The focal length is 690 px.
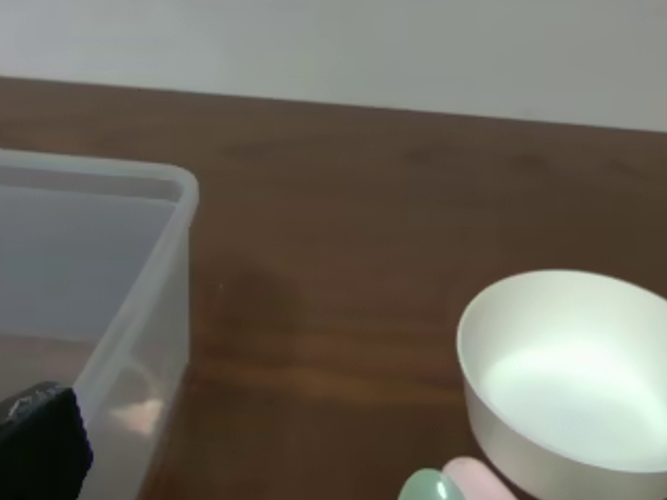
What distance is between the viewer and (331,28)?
55.6cm

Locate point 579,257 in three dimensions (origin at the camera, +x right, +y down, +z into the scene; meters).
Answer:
(0.157, 0.005, 0.429)

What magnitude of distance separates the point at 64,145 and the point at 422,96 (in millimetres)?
287

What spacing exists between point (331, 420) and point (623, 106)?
404 mm

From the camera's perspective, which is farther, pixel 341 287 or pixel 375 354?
pixel 341 287

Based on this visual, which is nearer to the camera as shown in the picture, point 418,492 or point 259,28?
point 418,492

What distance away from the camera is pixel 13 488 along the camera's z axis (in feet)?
0.286

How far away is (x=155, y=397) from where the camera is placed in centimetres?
29.4

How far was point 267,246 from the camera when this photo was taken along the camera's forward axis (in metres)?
0.431

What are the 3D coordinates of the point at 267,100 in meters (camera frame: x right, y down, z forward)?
(-0.057, -0.132, 0.605)

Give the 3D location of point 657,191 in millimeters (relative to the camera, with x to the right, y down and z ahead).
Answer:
(245, -44, 497)

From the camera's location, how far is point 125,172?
30.9cm

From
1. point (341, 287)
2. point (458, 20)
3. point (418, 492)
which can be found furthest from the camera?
point (458, 20)

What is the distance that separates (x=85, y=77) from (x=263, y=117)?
0.545ft

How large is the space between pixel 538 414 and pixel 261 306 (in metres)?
0.157

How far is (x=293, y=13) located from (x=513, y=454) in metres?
0.404

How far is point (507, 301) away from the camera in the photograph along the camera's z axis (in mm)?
331

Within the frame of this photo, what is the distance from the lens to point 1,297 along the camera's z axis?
0.352 metres

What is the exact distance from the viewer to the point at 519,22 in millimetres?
535

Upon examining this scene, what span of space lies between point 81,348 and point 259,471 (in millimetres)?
118

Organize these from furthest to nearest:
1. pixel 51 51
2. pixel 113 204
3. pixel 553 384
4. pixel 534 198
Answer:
pixel 51 51 → pixel 534 198 → pixel 553 384 → pixel 113 204

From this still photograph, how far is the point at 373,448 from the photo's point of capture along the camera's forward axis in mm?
309
